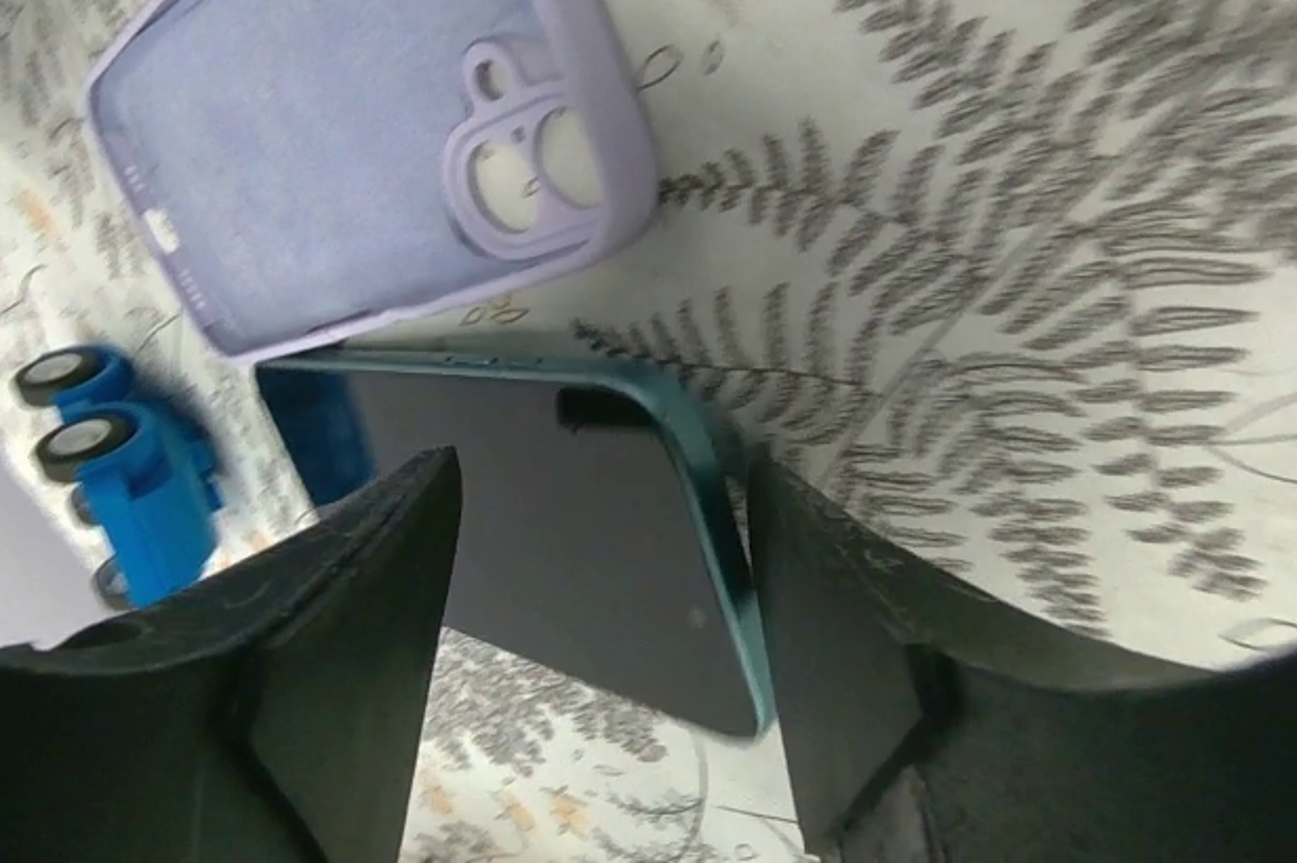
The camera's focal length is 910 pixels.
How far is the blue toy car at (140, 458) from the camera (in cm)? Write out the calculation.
Real size ≈ 4.1 cm
Opposite edges: (71, 490), (201, 431)
Size in the image = √((201 - 71)² + (490 - 431)²) = 143 px
Depth = focal length · real size / size in the image = 910 · 4.1 / 143 = 26.1 cm
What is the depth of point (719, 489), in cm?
15.5
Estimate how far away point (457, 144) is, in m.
0.156
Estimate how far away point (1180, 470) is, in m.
0.110
